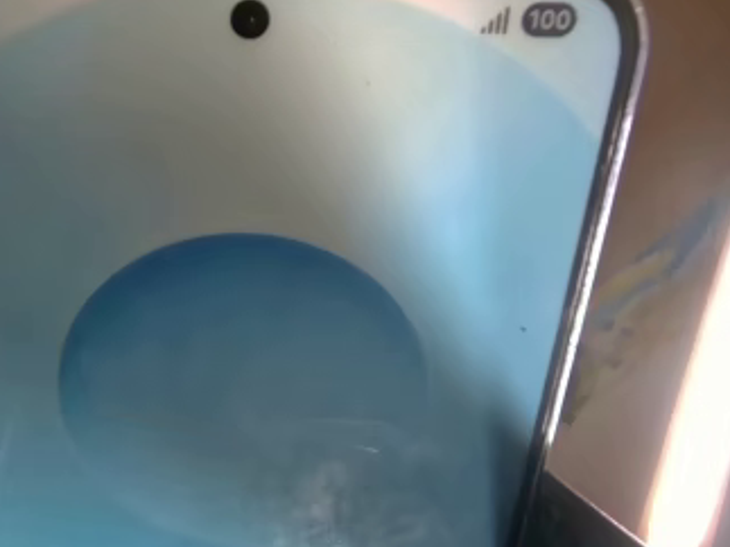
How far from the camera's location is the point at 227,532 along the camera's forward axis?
9.1cm

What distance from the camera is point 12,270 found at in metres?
0.073

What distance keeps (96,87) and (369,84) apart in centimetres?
2.7

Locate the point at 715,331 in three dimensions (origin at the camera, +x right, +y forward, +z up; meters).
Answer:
(0.916, 2.138, -0.151)

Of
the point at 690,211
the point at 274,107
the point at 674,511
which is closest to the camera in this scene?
the point at 274,107

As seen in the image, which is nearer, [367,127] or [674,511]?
[367,127]

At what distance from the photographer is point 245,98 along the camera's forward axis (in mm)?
70

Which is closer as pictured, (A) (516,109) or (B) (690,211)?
(A) (516,109)

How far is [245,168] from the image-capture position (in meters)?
0.073

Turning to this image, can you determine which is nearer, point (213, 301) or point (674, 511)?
point (213, 301)

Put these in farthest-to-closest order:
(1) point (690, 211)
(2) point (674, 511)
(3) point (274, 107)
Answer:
(2) point (674, 511), (1) point (690, 211), (3) point (274, 107)

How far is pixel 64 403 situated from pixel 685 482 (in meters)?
2.273

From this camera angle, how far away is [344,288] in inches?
3.12

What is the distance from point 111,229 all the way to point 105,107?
13 millimetres

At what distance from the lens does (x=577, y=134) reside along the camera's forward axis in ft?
0.245

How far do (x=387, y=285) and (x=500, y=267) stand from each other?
0.012m

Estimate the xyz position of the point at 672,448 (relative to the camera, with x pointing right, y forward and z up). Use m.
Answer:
(0.805, 2.140, -0.466)

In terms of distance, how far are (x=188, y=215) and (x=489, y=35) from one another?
3.4 cm

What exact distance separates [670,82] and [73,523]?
938 mm

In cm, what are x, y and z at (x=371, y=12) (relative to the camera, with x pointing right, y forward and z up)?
(0.0, 6.8, 2.4)

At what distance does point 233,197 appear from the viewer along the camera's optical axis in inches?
2.91

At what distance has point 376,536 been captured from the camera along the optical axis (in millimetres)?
93

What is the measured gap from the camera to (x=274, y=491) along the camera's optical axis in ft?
0.292
